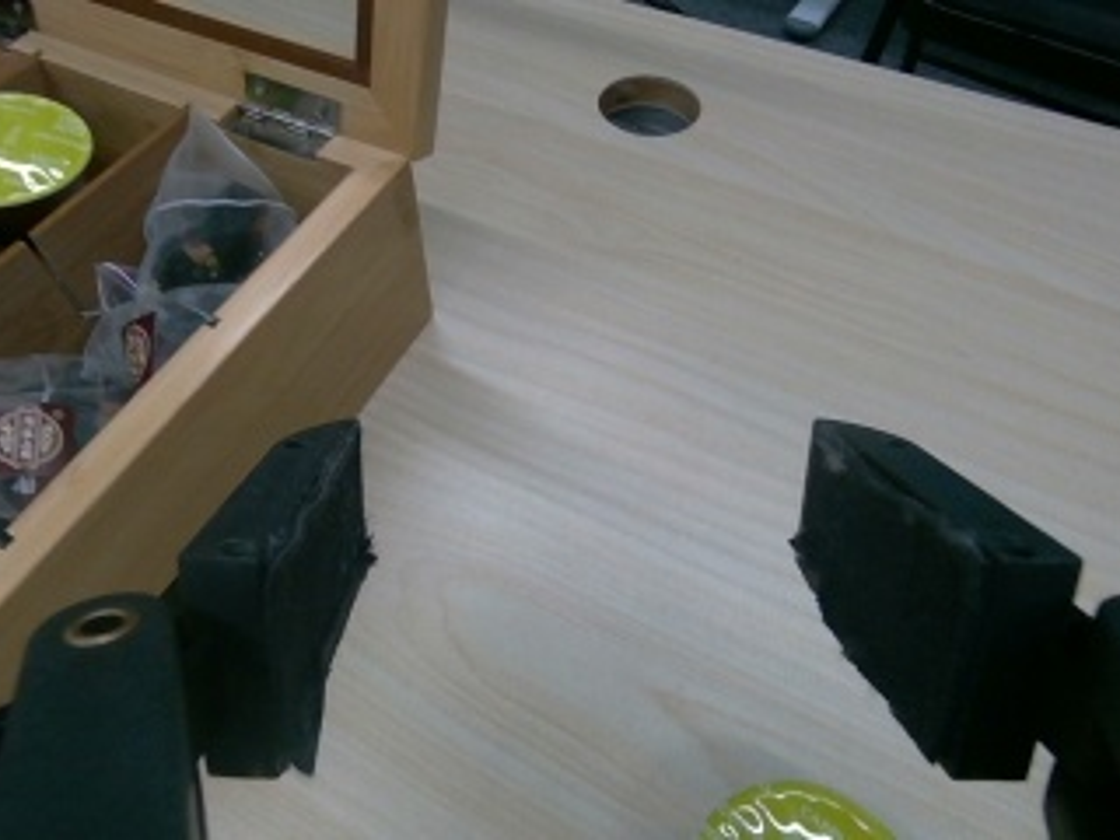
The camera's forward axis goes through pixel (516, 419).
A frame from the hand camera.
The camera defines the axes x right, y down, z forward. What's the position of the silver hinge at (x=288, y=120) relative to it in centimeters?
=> (-7.4, -9.7, 24.6)
